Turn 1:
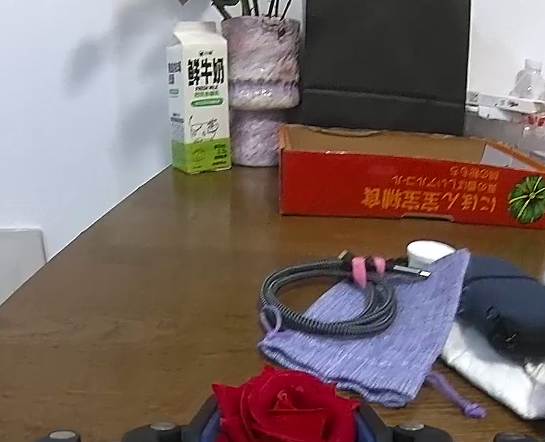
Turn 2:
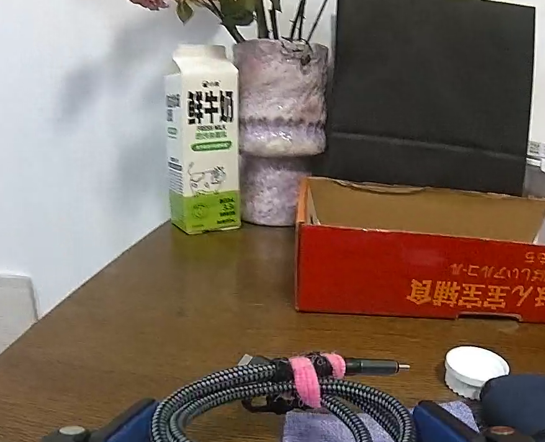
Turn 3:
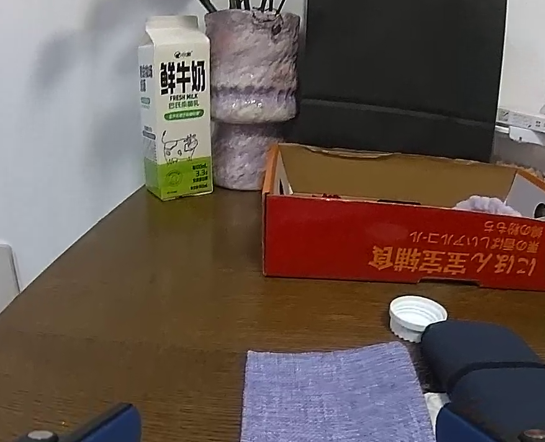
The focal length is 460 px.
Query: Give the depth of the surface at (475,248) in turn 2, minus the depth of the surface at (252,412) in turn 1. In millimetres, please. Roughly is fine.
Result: 207
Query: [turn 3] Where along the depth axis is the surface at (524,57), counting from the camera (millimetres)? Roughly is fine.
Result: 611
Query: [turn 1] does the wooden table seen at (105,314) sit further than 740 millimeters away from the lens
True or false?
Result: False.
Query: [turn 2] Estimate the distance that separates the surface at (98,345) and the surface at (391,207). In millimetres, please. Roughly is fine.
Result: 381
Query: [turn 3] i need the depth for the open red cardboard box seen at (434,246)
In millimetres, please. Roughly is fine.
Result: 361
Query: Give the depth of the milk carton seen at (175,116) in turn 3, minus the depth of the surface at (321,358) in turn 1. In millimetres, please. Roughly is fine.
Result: 309
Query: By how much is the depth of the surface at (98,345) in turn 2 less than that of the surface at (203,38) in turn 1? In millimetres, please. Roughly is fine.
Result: 350
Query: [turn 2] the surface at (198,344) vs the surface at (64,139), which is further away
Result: surface at (64,139)
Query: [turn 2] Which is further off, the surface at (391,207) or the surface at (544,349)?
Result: surface at (391,207)
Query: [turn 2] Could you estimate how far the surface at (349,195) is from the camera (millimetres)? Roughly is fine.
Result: 552
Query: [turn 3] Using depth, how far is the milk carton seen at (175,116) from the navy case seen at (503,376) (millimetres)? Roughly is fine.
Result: 461
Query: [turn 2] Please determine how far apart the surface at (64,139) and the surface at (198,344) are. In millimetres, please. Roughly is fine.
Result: 585
